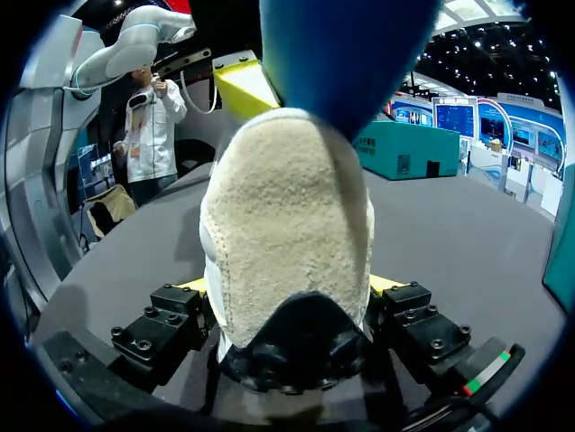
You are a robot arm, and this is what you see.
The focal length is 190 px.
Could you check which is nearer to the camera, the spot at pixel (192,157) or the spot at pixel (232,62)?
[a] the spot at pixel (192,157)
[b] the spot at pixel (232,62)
[b] the spot at pixel (232,62)

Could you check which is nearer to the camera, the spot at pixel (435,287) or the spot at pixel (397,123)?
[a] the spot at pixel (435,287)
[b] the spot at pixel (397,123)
[a] the spot at pixel (435,287)

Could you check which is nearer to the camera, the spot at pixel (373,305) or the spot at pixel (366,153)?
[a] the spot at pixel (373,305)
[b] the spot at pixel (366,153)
[a] the spot at pixel (373,305)

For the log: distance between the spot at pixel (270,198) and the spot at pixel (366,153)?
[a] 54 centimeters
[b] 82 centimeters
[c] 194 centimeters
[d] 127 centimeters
[a] 54 centimeters

